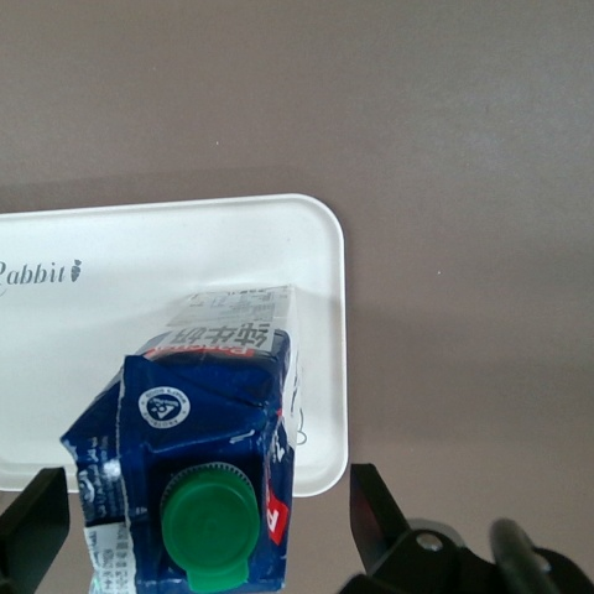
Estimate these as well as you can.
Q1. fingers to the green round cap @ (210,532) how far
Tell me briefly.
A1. The gap between the jaw tips and the green round cap @ (210,532) is about 2.1 cm.

